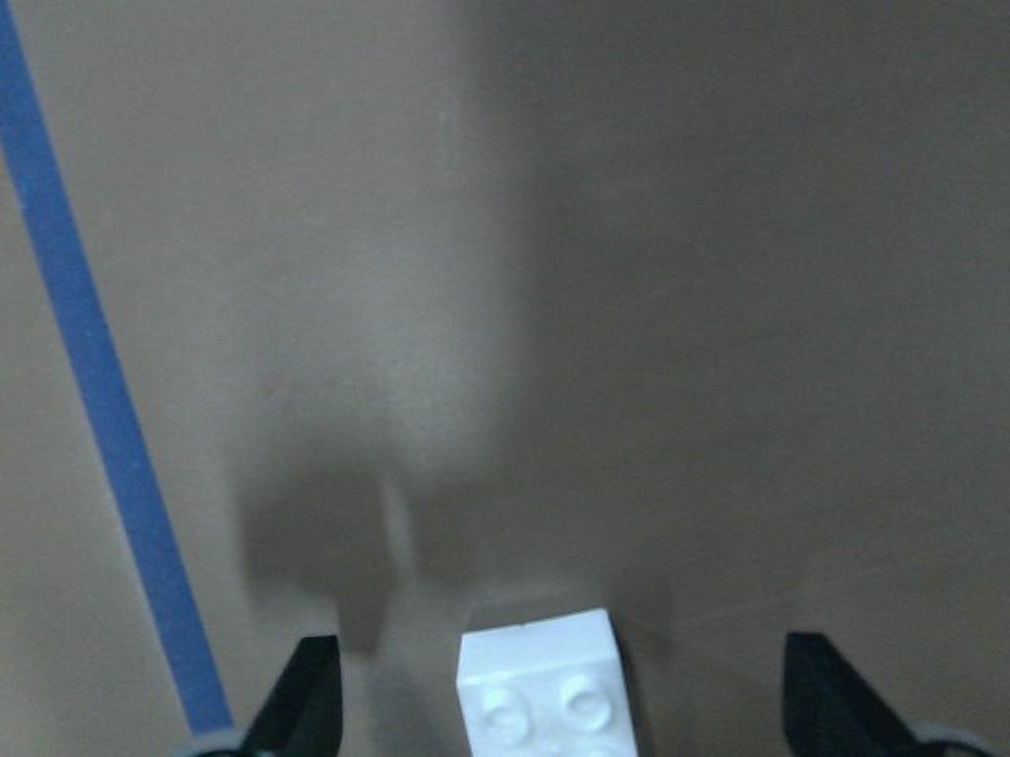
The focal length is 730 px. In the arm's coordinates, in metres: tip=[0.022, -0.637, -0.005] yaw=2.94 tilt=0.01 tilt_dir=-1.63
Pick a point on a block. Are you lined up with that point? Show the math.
Block: at (542, 689)
Where the gripper would land: (565, 643)
Error right in the image ≈ -0.006 m
Error up in the image ≈ -0.004 m
Image right, in the arm's axes = (cos(yaw), sin(yaw)) = (cos(2.94), sin(2.94)) = (-0.980, 0.200)
Image up, in the arm's axes = (-sin(yaw), cos(yaw)) = (-0.200, -0.980)
Move = error right * image right + error up * image up = -0.006 * (-0.980, 0.200) + (-0.004) * (-0.200, -0.980) = (0.007, 0.003) m
Goal = tip + move = (0.022, -0.637) + (0.007, 0.003) = (0.029, -0.634) m
Distance to move = sqrt(0.007^2 + 0.003^2) = 0.008 m
Lined up (within 0.02 m)? 0.008 < 0.02, so yes
